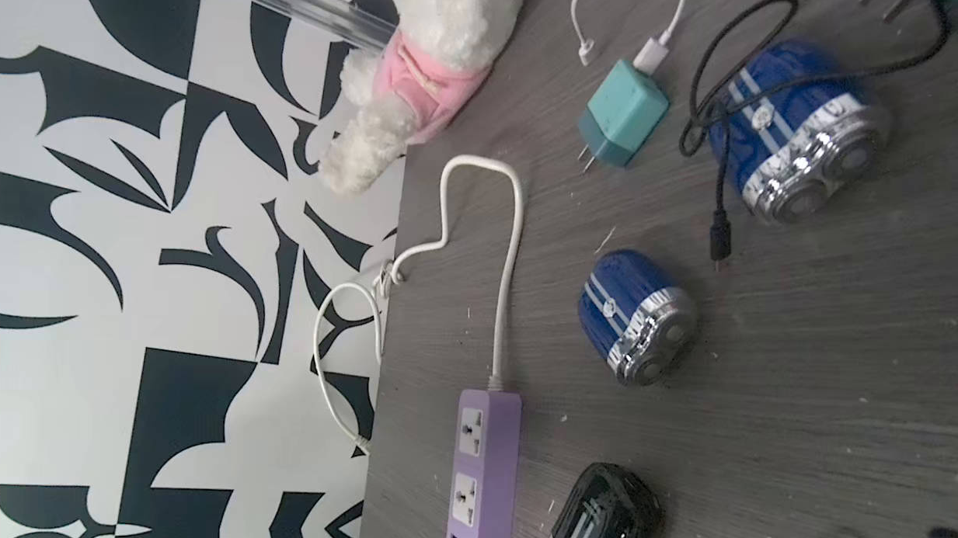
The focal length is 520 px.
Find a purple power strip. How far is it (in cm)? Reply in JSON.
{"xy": [489, 416], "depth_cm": 40.6}
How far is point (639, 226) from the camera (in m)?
0.33
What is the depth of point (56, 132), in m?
0.62
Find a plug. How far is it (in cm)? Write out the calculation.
Position in the image: (624, 109)
Edges: (588, 102), (643, 142)
Span in pixels = √((643 - 588)² + (142 - 102)²) = 68 px
Actual span ≈ 4.4 cm
Distance = focal length × actual span / span in pixels = 520 × 4.4 / 68 = 33.6 cm
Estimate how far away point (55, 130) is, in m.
0.62
